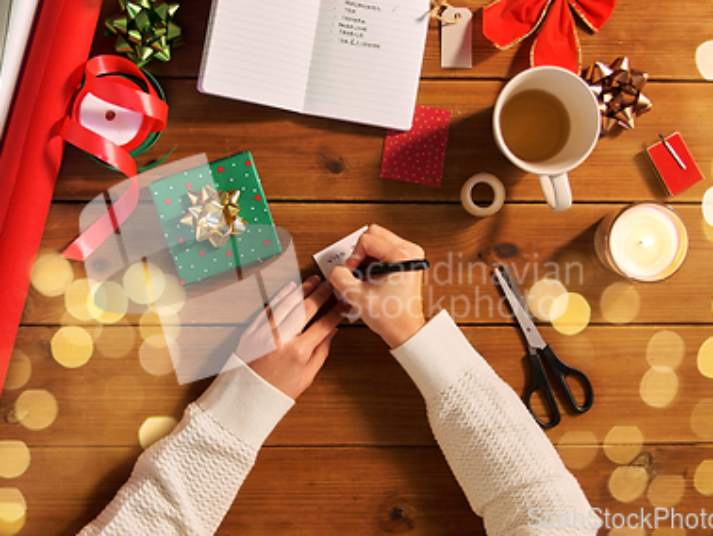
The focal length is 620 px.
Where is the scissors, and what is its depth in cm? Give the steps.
Pixel: (542, 357)
Endpoints: (498, 265), (576, 412)
Size in pixels = sqrt((576 - 498)^2 + (412 - 265)^2) = 166 px
True size: about 14.9 cm
Distance from the camera = focal length * true size / size in pixels = 620 * 14.9 / 166 = 55.7 cm
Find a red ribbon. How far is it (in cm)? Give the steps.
Pixel: (104, 150)
Endpoints: (89, 255), (123, 59)
Size in pixels = sqrt((123 - 89)^2 + (255 - 59)^2) = 199 px
True size: about 16.5 cm
Distance from the camera = focal length * true size / size in pixels = 620 * 16.5 / 199 = 51.4 cm
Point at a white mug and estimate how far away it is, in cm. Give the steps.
Pixel: (574, 127)
Endpoints: (547, 67), (561, 210)
Size in pixels = sqrt((561 - 547)^2 + (210 - 67)^2) = 144 px
True size: about 11.8 cm
Distance from the camera = focal length * true size / size in pixels = 620 * 11.8 / 144 = 50.8 cm
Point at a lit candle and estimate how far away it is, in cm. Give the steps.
Pixel: (642, 242)
Endpoints: (595, 242), (687, 242)
Size in pixels = 687 - 595 = 92 px
True size: about 8.0 cm
Distance from the camera = focal length * true size / size in pixels = 620 * 8.0 / 92 = 53.9 cm
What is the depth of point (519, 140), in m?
0.533
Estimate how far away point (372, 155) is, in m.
0.561
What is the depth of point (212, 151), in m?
0.555
